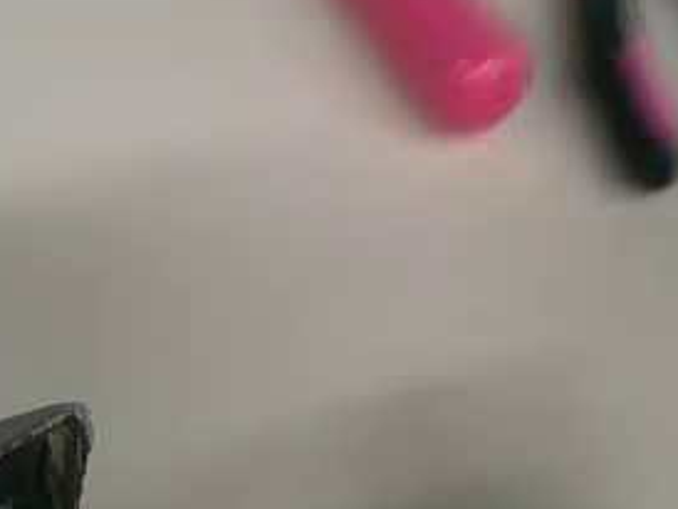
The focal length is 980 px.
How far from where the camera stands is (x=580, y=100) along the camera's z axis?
189 mm

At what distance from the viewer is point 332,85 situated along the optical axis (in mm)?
178

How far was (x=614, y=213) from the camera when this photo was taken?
17.2 centimetres

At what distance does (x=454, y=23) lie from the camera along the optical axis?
0.584 feet

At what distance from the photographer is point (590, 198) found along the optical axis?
0.173 m

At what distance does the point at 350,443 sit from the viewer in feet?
0.442

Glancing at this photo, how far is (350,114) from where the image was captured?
174mm

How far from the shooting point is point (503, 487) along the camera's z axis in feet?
0.435
